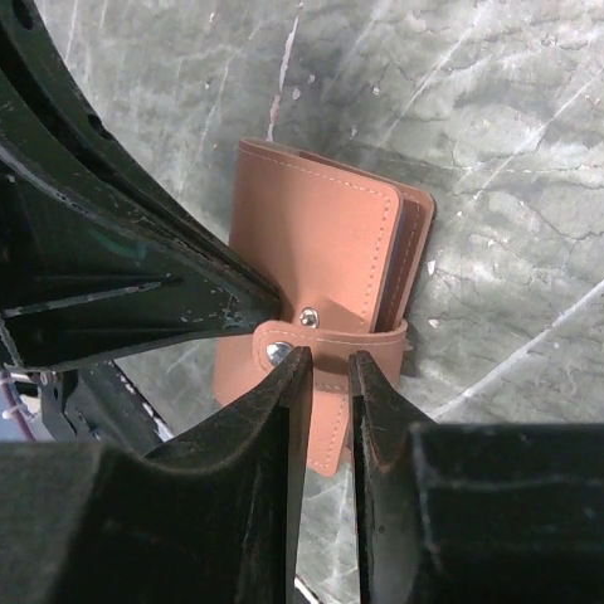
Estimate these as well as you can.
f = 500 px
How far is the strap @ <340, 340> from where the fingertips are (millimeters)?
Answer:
The gap from the gripper tips to the strap @ <340, 340> is around 4 millimeters.
